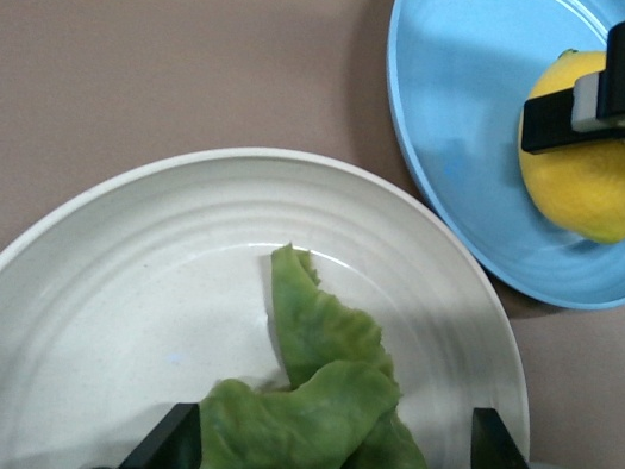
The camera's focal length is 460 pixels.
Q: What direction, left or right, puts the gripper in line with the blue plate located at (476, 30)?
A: right
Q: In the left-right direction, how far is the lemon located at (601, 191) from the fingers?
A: 4.1 in to the right
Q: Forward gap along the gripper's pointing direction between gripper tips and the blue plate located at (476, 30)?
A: 3.1 in
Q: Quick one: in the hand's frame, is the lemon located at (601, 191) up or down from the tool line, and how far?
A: 3.4 in up
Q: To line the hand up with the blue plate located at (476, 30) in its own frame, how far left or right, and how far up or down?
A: 2.6 in to the right, 6.6 in up
